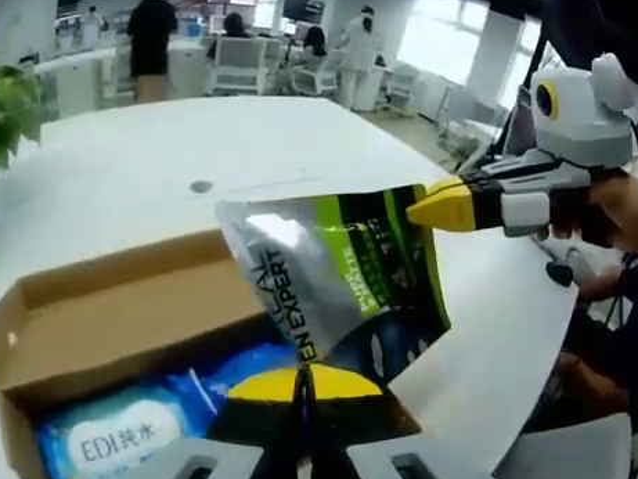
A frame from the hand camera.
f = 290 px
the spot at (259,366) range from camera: 0.7 feet
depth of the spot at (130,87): 6.9 feet
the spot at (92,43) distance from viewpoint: 9.2 feet
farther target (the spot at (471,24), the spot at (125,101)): the spot at (471,24)
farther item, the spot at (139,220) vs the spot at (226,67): the spot at (226,67)
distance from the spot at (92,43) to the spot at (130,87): 8.4 feet
